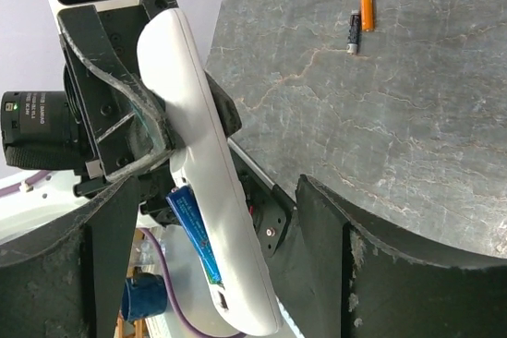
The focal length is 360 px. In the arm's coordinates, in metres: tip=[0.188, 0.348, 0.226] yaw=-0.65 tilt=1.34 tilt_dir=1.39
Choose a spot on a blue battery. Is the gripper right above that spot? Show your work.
Blue battery: pixel (181, 200)
Spot straight below the gripper: (489, 187)
Offset right in the image ≈ -0.010 m
Offset up in the image ≈ -0.006 m
Image right, in the arm's axes = (cos(yaw), sin(yaw)) = (cos(-0.65), sin(-0.65)) = (0.796, -0.605)
Image up, in the arm's axes = (-sin(yaw), cos(yaw)) = (0.605, 0.796)
Move = offset right × image right + offset up × image up = -0.010 × (0.796, -0.605) + (-0.006) × (0.605, 0.796) = (-0.012, 0.001) m
New position = tip + move = (0.188, 0.348) + (-0.012, 0.001) = (0.176, 0.349) m
Length of the move = √((-0.012)² + 0.001²) = 0.012 m
Lined up (within 0.02 m)? 0.012 < 0.02, so yes
